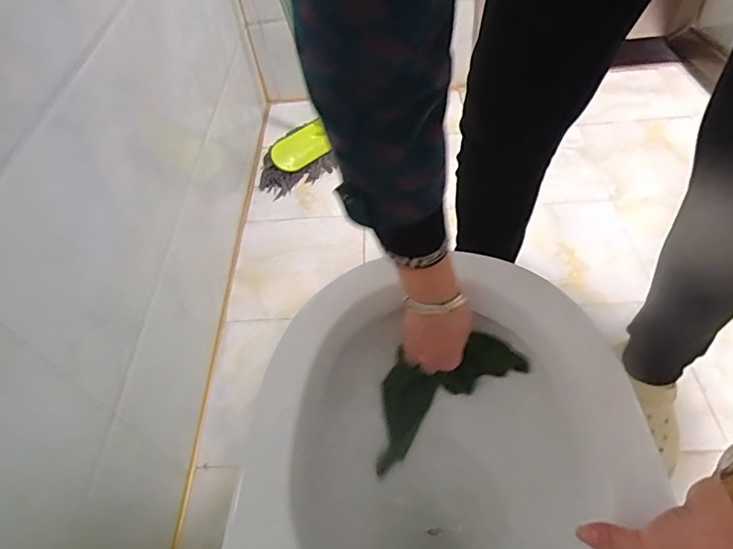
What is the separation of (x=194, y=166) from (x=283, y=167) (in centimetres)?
29.2

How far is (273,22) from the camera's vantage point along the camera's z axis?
3.854ft

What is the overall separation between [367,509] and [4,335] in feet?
1.29

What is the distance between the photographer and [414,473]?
546mm

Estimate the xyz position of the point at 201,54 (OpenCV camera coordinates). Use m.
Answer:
(-0.323, -0.431, 0.944)

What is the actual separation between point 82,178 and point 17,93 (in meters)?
0.13

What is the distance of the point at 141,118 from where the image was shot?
70.6 cm

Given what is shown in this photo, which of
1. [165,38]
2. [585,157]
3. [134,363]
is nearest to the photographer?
[134,363]

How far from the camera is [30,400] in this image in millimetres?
451

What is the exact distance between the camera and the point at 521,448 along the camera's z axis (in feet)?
1.73

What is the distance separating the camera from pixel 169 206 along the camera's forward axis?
0.77 m

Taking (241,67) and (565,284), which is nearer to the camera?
(565,284)

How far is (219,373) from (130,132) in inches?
16.35

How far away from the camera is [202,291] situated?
867 millimetres

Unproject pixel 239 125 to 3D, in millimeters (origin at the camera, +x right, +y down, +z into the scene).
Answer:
(-300, -353, 1140)

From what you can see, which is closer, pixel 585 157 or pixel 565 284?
pixel 565 284

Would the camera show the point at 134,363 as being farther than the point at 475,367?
Yes

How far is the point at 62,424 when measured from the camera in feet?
1.63

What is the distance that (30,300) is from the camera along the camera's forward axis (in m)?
0.47

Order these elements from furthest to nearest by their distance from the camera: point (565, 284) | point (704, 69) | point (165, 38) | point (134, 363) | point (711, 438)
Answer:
point (704, 69)
point (565, 284)
point (165, 38)
point (711, 438)
point (134, 363)

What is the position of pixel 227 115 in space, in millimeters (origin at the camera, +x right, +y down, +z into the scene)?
(-309, -353, 1071)

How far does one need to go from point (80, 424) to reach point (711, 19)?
1.54m

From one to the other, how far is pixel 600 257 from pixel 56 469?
3.028 feet
